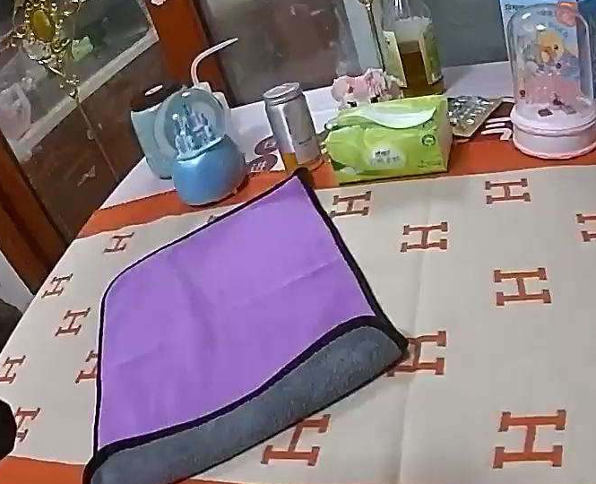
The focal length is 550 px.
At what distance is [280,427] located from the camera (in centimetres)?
40.8

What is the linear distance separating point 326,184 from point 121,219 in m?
0.350

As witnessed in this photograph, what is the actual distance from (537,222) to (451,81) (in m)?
0.423

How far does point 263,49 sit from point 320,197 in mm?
505

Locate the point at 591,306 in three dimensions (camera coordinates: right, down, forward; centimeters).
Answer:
(23.6, 4.7, 39.5)

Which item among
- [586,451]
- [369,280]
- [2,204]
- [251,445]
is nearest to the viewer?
[586,451]

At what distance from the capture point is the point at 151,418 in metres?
0.467

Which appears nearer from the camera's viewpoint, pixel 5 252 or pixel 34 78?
pixel 34 78

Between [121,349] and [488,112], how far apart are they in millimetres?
549

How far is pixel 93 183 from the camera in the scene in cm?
141.2

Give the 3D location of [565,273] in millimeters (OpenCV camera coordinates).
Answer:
(229, 23, 433)

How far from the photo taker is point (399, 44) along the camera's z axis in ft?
2.496

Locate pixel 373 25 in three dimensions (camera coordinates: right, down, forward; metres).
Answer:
(0.118, -0.400, 0.949)

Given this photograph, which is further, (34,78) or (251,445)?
(34,78)

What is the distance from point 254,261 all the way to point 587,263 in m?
0.340

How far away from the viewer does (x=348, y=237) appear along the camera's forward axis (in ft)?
1.891

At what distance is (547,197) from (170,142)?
1.596 ft

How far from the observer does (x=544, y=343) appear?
38.3 cm

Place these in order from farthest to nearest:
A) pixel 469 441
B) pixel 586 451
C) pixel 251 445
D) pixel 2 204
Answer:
pixel 2 204
pixel 251 445
pixel 469 441
pixel 586 451

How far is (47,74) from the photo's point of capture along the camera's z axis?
121.0 centimetres

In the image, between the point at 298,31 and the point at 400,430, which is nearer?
the point at 400,430

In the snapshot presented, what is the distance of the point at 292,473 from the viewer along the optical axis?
37.5 cm

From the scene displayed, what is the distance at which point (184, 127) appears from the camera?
28.22 inches
